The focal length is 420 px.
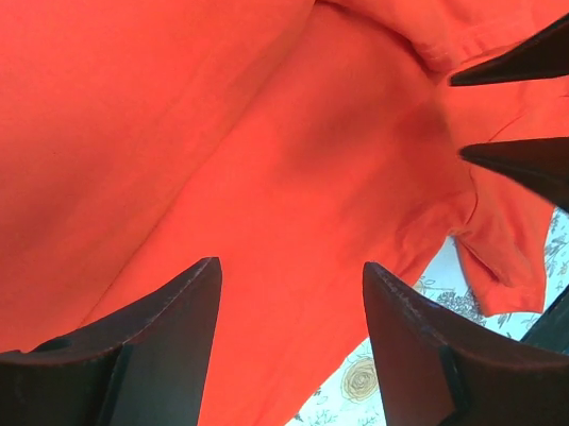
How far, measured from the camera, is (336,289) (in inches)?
11.14

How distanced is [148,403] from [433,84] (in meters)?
0.261

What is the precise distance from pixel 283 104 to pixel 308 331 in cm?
14.9

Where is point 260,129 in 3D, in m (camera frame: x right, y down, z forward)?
(-0.014, -0.048, 0.240)

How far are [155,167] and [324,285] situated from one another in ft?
0.435

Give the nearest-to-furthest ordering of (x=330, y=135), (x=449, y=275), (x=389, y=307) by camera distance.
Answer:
1. (x=389, y=307)
2. (x=330, y=135)
3. (x=449, y=275)

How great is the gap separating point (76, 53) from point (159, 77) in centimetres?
3.8

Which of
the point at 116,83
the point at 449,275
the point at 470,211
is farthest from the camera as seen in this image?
the point at 449,275

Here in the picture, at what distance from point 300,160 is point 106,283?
128 mm

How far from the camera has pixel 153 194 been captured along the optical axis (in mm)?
221

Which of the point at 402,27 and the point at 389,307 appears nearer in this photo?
the point at 389,307

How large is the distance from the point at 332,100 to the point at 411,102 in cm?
5.7

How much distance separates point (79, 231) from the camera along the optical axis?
21.0cm

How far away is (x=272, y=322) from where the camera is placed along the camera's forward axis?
0.881ft

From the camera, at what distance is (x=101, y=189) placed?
0.689 ft

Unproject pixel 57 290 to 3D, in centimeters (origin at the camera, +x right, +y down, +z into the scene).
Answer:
(-11.5, 3.9, 21.1)

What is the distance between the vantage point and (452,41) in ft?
0.904

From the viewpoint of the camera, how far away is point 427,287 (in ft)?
1.052

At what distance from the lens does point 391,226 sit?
0.951 ft

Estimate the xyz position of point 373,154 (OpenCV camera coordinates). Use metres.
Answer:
(0.059, -0.038, 0.273)

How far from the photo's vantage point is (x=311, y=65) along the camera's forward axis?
0.803 feet

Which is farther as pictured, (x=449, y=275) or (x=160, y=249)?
(x=449, y=275)
